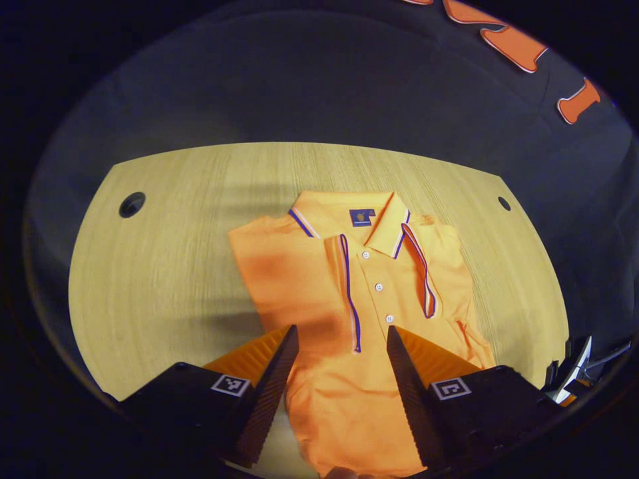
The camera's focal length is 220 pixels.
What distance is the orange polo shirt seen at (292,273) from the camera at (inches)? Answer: Roughly 9.1 inches.
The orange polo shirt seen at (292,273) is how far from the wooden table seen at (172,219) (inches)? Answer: Roughly 7.8 inches.
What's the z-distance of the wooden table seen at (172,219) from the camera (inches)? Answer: Roughly 9.8 inches.
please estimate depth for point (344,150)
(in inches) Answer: Roughly 15.1 inches.
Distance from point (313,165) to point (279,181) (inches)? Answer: Roughly 2.9 inches.
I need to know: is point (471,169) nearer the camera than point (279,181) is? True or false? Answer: False.
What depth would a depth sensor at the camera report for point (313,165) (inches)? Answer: Roughly 13.7 inches.
